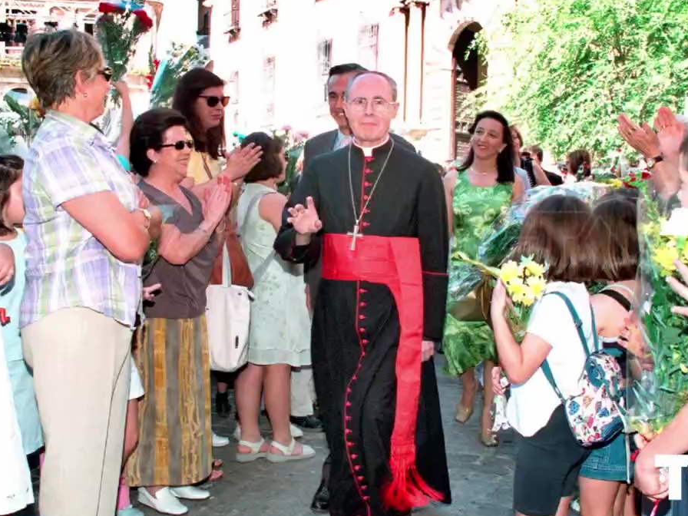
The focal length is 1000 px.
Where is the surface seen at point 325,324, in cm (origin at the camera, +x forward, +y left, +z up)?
(467, 9, -31)

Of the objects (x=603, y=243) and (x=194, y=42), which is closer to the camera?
(x=603, y=243)

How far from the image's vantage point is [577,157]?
1252 cm

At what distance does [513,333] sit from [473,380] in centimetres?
364

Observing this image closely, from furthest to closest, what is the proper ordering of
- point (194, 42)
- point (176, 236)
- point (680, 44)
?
point (680, 44) > point (194, 42) > point (176, 236)

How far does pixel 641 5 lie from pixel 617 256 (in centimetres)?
1352

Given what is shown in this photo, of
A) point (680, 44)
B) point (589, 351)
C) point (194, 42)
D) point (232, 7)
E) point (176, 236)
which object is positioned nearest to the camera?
point (589, 351)

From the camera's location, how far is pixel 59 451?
3512 mm

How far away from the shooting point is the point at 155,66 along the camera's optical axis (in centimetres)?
694

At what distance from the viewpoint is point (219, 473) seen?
18.9 feet

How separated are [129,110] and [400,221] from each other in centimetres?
187

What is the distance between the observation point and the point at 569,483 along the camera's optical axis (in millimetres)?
3702

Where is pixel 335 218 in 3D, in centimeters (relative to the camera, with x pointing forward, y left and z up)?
(467, 4, 18)

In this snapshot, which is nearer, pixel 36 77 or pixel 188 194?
pixel 36 77

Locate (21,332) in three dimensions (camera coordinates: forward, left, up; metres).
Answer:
(3.56, 1.15, -0.27)

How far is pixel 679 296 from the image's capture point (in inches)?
102

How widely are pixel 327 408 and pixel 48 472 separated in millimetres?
1465

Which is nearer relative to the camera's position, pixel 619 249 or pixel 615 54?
pixel 619 249

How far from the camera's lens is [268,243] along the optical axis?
21.0 ft

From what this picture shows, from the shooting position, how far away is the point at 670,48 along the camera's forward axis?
16.0 m

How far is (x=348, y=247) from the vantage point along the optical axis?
4607mm

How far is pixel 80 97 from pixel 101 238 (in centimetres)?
58

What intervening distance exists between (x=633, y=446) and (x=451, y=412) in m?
3.91
